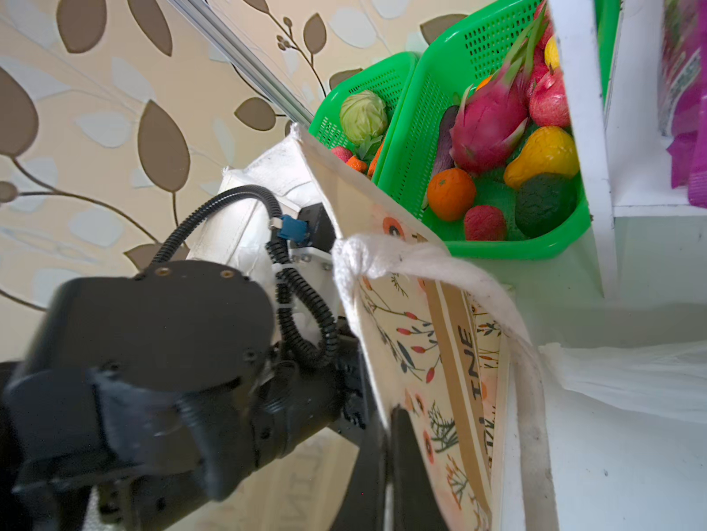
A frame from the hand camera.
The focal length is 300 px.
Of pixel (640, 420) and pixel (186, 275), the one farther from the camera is pixel (640, 420).
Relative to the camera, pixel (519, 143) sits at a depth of 35 cm.
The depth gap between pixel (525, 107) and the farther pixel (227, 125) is 34 cm.
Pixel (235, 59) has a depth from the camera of 67 cm.
